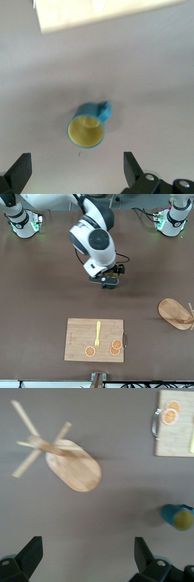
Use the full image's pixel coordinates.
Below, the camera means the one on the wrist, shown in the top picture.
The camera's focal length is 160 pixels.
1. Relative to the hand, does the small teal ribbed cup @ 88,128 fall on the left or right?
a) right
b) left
a)
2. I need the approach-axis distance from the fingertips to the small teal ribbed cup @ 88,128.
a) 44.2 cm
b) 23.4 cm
b)
